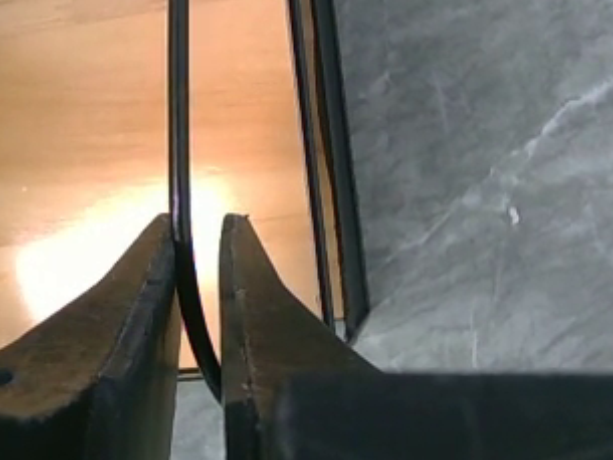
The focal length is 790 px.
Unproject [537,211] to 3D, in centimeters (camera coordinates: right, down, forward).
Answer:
(10.1, -0.9, 36.1)

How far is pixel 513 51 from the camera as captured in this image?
362mm

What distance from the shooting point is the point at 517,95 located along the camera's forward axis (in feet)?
1.188

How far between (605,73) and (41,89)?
0.255 metres

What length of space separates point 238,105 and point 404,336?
19.0 cm

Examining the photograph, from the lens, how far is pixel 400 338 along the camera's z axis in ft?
1.205

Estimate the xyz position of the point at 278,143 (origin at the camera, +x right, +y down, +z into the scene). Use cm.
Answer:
(-0.8, -2.3, 20.4)

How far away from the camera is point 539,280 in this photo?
361 millimetres

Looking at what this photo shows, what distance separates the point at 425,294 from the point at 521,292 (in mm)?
41

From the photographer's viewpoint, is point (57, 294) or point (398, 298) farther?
point (398, 298)

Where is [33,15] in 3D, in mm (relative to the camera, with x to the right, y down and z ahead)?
(-78, -61, 213)

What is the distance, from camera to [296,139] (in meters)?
0.203

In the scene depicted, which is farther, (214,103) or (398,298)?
(398,298)

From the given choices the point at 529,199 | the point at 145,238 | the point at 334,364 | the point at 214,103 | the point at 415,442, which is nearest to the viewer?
the point at 415,442

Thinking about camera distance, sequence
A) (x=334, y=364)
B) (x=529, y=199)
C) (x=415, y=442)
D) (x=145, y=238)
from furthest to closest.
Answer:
(x=529, y=199) > (x=145, y=238) > (x=334, y=364) > (x=415, y=442)

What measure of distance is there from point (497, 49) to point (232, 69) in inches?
7.66

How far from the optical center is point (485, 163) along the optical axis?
364mm

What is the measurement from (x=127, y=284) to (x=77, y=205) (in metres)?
0.113

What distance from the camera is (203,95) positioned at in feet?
0.677

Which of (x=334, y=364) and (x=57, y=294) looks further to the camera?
(x=57, y=294)

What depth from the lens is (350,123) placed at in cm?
37.1

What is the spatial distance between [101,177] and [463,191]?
0.654ft

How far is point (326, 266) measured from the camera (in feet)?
0.694
